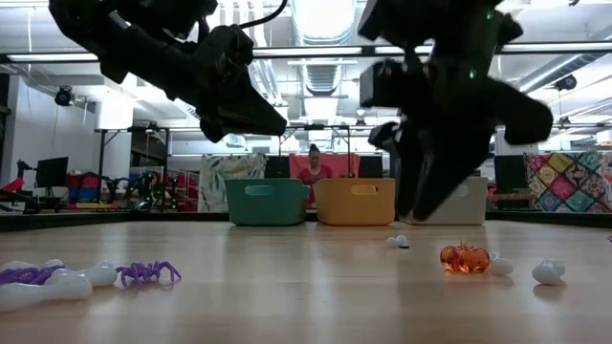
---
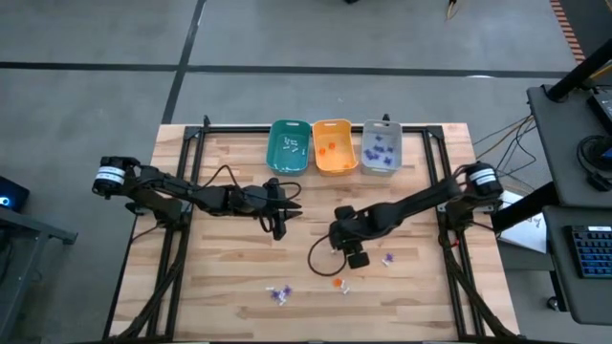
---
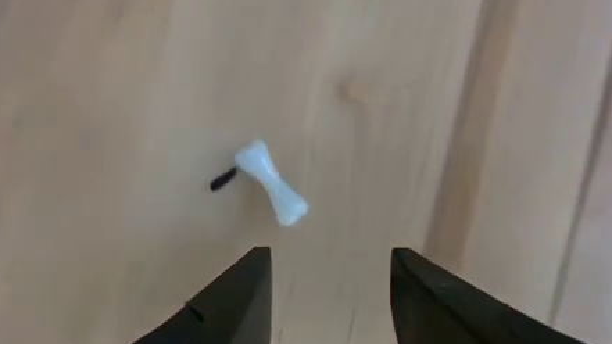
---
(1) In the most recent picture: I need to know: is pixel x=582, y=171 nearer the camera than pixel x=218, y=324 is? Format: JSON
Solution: {"result": false}
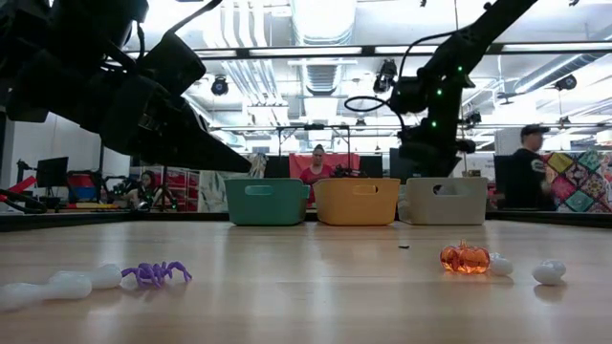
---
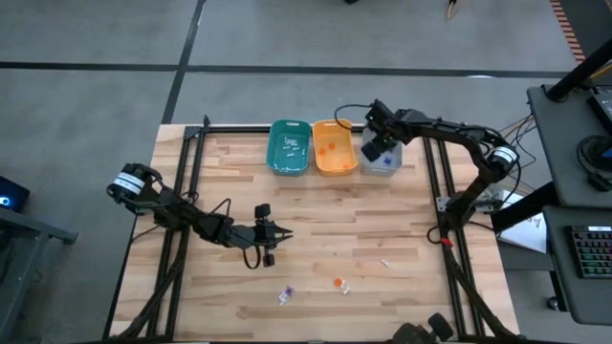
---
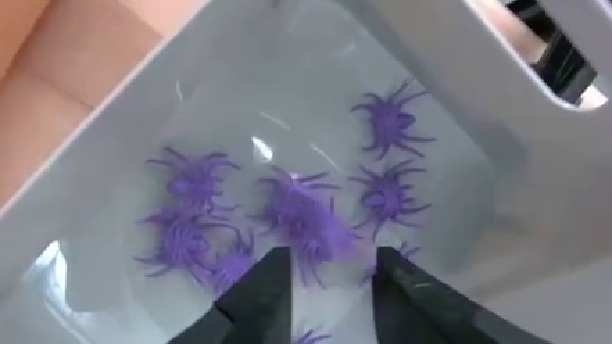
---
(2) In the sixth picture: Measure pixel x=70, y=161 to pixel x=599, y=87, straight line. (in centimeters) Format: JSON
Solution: {"result_cm": 15.3}
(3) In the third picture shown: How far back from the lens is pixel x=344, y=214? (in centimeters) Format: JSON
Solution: {"result_cm": 13.0}
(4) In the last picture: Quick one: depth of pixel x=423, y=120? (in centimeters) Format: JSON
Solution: {"result_cm": 17.9}
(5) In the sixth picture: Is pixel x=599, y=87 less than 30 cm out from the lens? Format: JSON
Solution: {"result": true}
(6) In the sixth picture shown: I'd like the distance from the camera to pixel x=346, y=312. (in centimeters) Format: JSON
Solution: {"result_cm": 17.1}
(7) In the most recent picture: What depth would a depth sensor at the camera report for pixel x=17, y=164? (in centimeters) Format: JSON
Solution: {"result_cm": 15.3}
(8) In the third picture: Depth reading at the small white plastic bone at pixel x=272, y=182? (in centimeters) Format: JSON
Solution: {"result_cm": 12.6}
